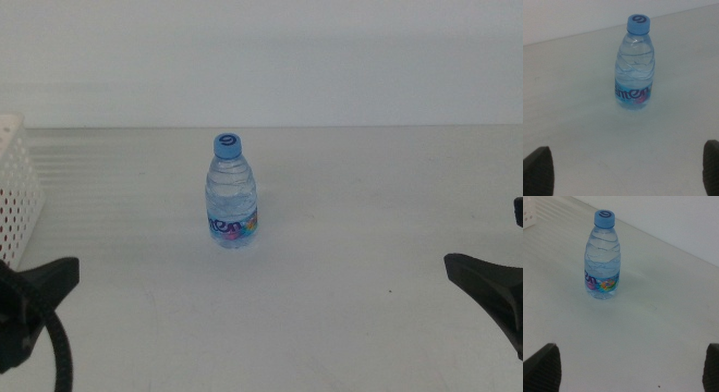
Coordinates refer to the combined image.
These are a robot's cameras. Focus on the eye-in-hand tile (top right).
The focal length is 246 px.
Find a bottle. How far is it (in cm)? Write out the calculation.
Location: (634, 65)
Edges: (616, 59), (655, 63)
Span in pixels = √((655 - 616)² + (63 - 59)²) = 39 px
True span ≈ 6.2 cm
Depth = focal length · true span / span in pixels = 246 · 6.2 / 39 = 39.1 cm
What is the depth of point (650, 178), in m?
0.36
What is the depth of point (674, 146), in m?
0.40
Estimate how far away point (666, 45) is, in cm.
58.4
